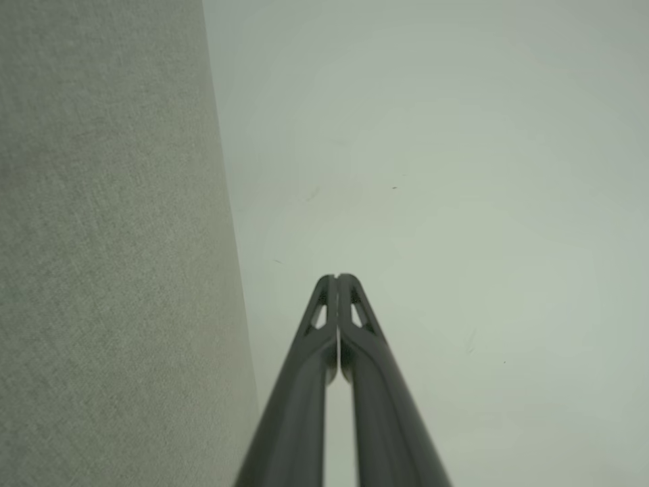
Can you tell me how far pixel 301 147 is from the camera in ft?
1.775

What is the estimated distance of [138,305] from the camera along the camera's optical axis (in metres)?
0.184

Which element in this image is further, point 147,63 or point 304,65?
point 304,65

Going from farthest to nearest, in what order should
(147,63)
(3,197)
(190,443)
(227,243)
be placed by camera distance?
(227,243), (190,443), (147,63), (3,197)

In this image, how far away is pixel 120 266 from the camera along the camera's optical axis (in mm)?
170

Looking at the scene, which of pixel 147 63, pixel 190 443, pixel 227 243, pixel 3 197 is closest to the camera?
pixel 3 197

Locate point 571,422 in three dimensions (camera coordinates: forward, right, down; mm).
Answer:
(736, 564, 410)

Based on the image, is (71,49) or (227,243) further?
(227,243)

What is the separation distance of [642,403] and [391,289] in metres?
0.646

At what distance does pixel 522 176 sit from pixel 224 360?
0.531m

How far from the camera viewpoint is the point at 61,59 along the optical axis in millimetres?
131

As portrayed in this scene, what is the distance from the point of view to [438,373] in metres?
0.707

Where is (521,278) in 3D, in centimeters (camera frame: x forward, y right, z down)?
(60.8, 36.8, 6.5)

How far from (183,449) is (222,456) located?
0.326 feet

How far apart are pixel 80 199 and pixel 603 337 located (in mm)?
866

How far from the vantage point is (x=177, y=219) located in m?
0.224

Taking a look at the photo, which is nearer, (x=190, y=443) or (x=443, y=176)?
(x=190, y=443)

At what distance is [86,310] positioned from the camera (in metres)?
0.149

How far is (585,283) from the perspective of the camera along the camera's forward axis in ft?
1.968

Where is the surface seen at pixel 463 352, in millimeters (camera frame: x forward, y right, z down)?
(683, 288, 227)

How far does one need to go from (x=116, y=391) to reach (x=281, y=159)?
440 millimetres

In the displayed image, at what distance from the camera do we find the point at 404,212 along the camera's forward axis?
0.578 meters

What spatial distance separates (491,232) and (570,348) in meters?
0.324
